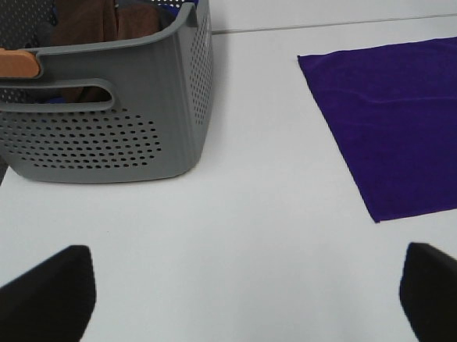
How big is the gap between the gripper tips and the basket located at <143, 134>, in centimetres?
30.8
